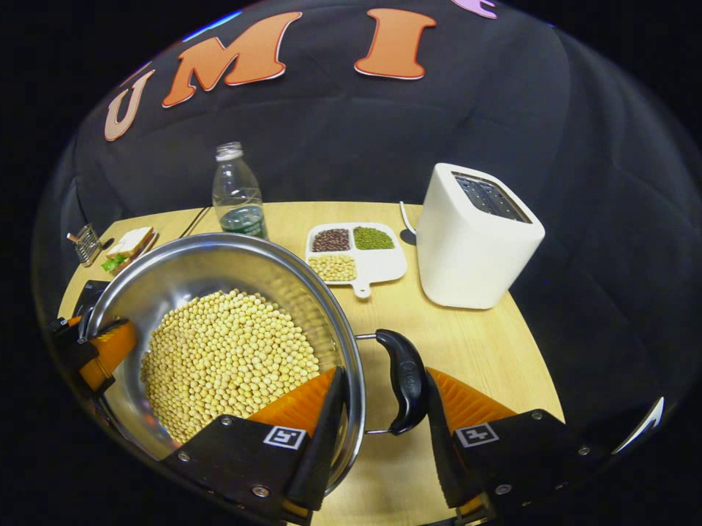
farther from camera: the pot seen at (215, 263) than the point at (539, 278)? (Y/N)
N

Need depth of the point at (356, 131) from the camera.
49.6 centimetres

Looking at this photo, would you say the point at (397, 446) is nearer to the camera than the white toaster seen at (474, 234)? (Y/N)
Y

